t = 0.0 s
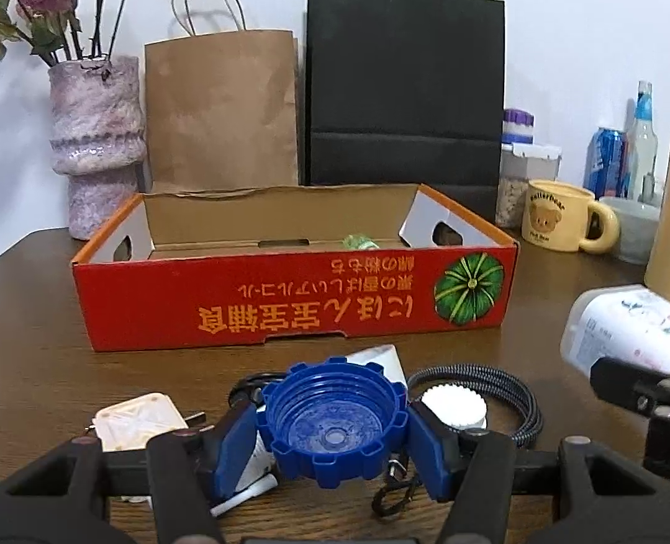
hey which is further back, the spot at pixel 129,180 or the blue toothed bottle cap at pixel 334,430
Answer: the spot at pixel 129,180
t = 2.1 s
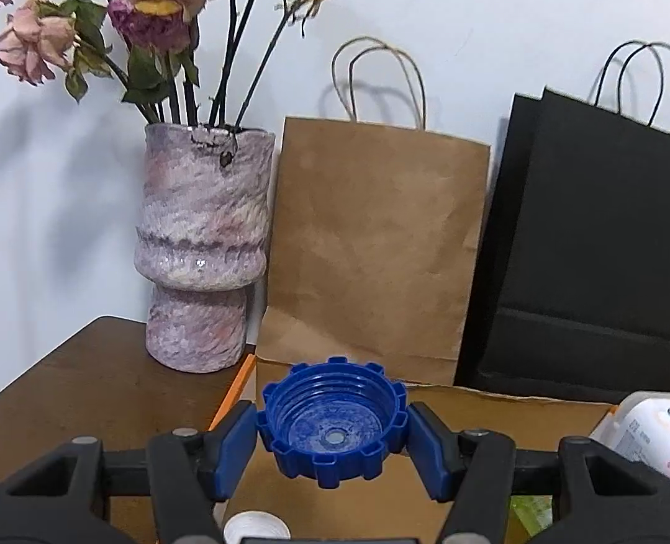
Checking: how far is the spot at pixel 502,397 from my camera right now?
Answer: 355 millimetres
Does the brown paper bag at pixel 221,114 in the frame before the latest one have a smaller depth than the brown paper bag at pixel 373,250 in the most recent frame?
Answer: no
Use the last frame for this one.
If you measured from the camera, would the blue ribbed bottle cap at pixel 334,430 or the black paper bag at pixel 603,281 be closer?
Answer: the blue ribbed bottle cap
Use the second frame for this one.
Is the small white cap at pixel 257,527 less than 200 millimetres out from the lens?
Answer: no
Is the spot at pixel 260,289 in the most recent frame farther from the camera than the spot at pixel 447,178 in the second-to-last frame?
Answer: no
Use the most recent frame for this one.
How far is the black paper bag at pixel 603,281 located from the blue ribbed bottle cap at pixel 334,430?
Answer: 340 millimetres
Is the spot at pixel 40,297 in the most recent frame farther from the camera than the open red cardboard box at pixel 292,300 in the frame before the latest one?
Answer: yes
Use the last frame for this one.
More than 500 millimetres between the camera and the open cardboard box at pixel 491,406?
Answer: no
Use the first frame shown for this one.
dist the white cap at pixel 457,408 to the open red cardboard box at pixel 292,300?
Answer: 141 millimetres
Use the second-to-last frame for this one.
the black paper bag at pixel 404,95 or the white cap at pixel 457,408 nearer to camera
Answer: the white cap
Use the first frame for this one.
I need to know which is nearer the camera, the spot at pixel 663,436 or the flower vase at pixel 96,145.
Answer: the spot at pixel 663,436
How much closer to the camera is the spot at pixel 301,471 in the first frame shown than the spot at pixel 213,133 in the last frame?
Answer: 234 millimetres
